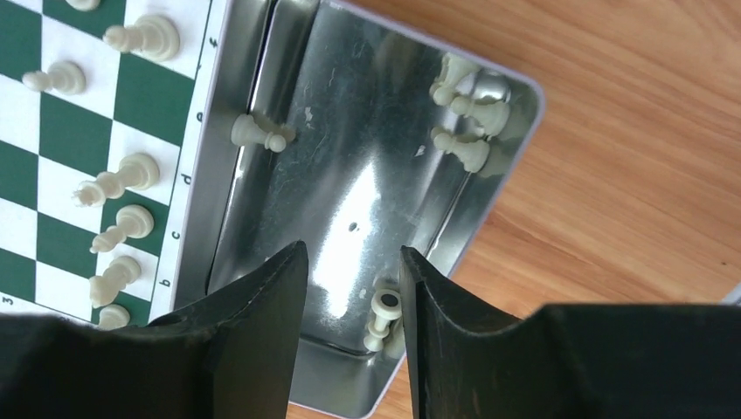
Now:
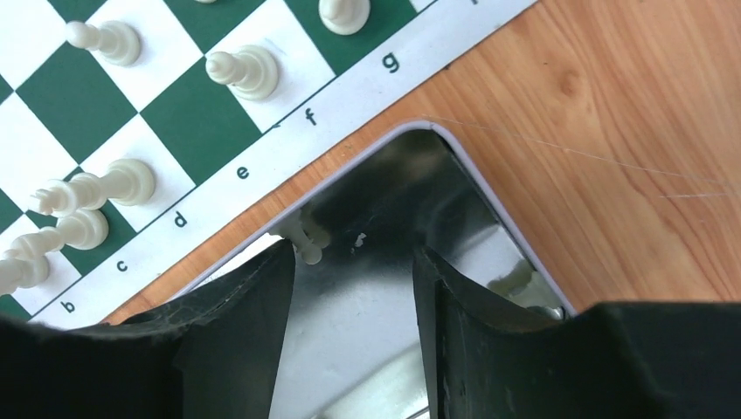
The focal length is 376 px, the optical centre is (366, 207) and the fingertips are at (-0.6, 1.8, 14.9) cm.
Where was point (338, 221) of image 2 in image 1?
[285, 109]
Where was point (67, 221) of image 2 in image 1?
[122, 219]
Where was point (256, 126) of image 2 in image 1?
[187, 76]
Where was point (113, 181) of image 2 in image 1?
[124, 173]
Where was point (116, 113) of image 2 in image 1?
[100, 129]
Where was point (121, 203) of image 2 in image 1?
[139, 189]
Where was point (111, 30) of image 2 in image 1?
[57, 70]
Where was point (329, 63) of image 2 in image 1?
out of view
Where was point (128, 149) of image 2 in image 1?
[125, 148]
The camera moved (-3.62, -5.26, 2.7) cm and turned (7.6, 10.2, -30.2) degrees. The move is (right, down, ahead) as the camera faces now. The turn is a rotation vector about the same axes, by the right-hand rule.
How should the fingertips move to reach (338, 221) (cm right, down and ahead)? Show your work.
In image 1: (285, 109)
Lens distortion: small
Corrected for the turn = (285, 109) rotated by (-7.6, -10.2, 30.2) degrees = (268, 111)
Parallax in y = 111 - 221 = -110 px
Pixels from centre = 111 - 207 = -96 px
Depth = (focal length × move down - pixels from centre × move ahead) / parallax = (376 × (-5.26) - (-96) × 2.7) / (-110) = (-1977.76 - (-259.2)) / (-110) = -1718.56 / (-110) = 15.6 cm
Right of the camera = (x - centre x) × depth / focal length = (338 - 366) × 15.6 / 376 = -1.2 cm
Down from the camera = (y - centre y) × depth / focal length = (221 - 207) × 15.6 / 376 = 0.6 cm
Offset = (right, down, depth) - fingertips = (-1.2, 0.6, 15.6) - (-0.6, 1.8, 14.9) = (-0.6, -1.2, 0.7) cm
If I closed now, would that point be between the fingertips? maybe
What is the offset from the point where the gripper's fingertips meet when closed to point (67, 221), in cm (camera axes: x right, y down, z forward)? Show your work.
In image 1: (122, 219)
Lens distortion: small
Corrected for the turn = (122, 219) rotated by (-7.6, -10.2, 30.2) degrees = (39, 112)
Parallax in y = 112 - 221 = -109 px
Pixels from centre = 112 - 207 = -95 px
Depth = (focal length × move down - pixels from centre × move ahead) / parallax = (376 × (-5.26) - (-95) × 2.7) / (-109) = (-1977.76 - (-256.5)) / (-109) = -1721.26 / (-109) = 15.8 cm
Right of the camera = (x - centre x) × depth / focal length = (67 - 366) × 15.8 / 376 = -12.6 cm
Down from the camera = (y - centre y) × depth / focal length = (221 - 207) × 15.8 / 376 = 0.6 cm
Offset = (right, down, depth) - fingertips = (-12.6, 0.6, 15.8) - (-0.6, 1.8, 14.9) = (-12.0, -1.2, 0.9) cm
If I closed now, would that point be between the fingertips? no
